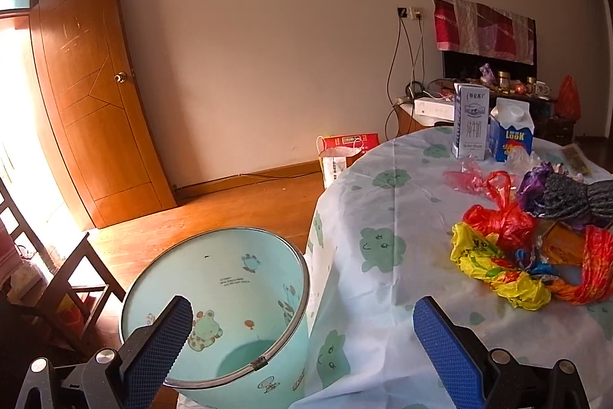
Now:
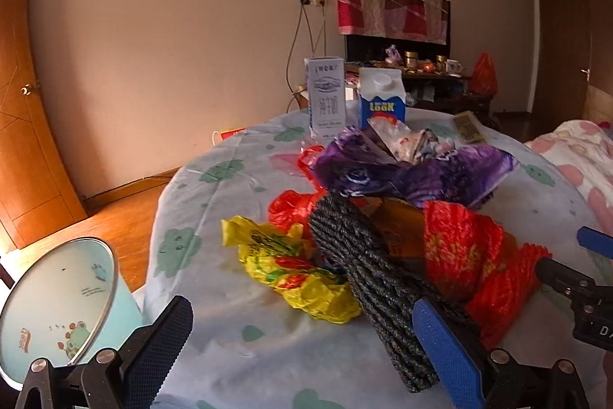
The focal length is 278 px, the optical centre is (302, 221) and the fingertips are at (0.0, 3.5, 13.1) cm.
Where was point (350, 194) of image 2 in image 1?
[537, 215]
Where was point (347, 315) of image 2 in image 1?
[541, 302]
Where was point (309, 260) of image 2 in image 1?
[511, 261]
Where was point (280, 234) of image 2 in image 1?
[487, 240]
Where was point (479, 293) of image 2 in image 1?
[608, 296]
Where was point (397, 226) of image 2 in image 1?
[558, 242]
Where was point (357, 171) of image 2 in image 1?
[542, 198]
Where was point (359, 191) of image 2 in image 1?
[543, 214]
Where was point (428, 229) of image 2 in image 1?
[586, 246]
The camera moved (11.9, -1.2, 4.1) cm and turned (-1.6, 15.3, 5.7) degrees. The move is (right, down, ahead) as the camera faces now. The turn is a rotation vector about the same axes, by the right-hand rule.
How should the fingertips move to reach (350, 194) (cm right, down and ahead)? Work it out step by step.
Same point in image 1: (537, 215)
Lens distortion: too large to triangulate
Depth by eye ≈ 18.0 cm
Right of the camera = (x − centre x) × depth ÷ focal length = (350 − 302) × 18.0 ÷ 278 = 3.1 cm
Down from the camera = (y − centre y) × depth ÷ focal length = (194 − 221) × 18.0 ÷ 278 = -1.7 cm
Offset = (right, down, depth) − fingertips = (3.1, -1.7, 18.0) − (0.0, 3.5, 13.1) = (3.1, -5.2, 4.9) cm
Would closing now pinch that exact spot? no
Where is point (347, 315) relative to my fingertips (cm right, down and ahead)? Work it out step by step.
Same point in image 1: (541, 302)
Lens distortion: too large to triangulate
Depth by eye ≈ 15.4 cm
Right of the camera ≈ 2.7 cm
Down from the camera ≈ 5.4 cm
Offset = (right, down, depth) − fingertips = (2.7, 5.4, 15.4) − (0.0, 3.5, 13.1) = (2.7, 1.9, 2.3) cm
Would closing now pinch that exact spot? no
